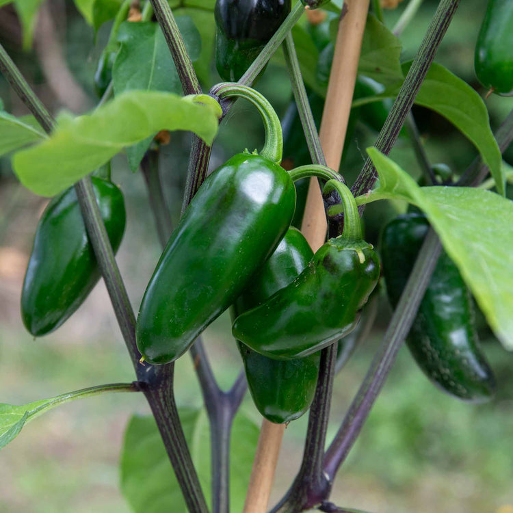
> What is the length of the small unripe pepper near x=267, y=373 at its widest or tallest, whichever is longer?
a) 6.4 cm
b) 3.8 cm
a)
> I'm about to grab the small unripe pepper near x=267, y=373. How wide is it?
2.7 cm
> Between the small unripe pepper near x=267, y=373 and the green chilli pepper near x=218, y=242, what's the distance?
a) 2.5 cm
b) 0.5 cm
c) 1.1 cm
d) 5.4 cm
d)
